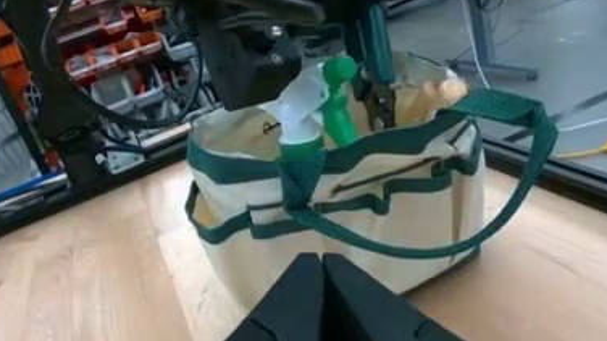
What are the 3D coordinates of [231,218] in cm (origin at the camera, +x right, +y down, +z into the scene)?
(-4.2, 2.8, 29.5)

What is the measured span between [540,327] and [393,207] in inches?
4.41

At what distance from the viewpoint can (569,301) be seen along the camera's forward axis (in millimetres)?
323

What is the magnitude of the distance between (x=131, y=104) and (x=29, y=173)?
89.2 centimetres

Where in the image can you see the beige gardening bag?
(344, 206)

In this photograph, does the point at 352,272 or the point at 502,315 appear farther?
the point at 502,315

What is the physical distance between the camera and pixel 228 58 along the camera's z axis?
0.281 m

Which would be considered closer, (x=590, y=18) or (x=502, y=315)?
(x=502, y=315)

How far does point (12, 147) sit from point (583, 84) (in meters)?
2.958

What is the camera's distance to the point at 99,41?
2.210 m

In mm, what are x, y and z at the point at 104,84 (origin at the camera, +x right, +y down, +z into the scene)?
(-875, -373, 2225)

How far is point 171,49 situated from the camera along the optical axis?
2269 millimetres

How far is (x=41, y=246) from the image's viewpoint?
61.7 cm

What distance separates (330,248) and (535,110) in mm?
131

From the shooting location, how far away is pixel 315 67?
30.4 cm

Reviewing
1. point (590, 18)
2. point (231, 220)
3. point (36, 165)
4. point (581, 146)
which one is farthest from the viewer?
point (590, 18)

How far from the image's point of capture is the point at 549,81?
2.925m

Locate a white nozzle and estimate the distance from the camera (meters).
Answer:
(310,109), 0.322 meters

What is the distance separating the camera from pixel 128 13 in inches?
86.83
